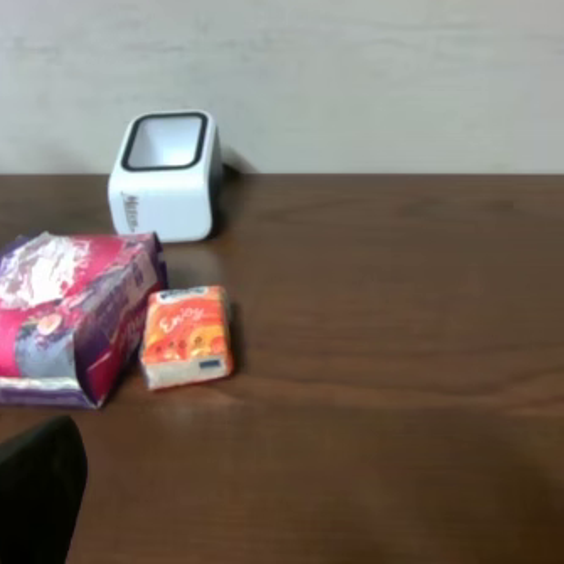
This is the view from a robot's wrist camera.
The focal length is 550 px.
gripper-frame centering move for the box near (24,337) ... Left: 179 millimetres, down: 92 millimetres
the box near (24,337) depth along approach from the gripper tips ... 181 millimetres
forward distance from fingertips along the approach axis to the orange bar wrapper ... 197 millimetres
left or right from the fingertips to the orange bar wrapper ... Left
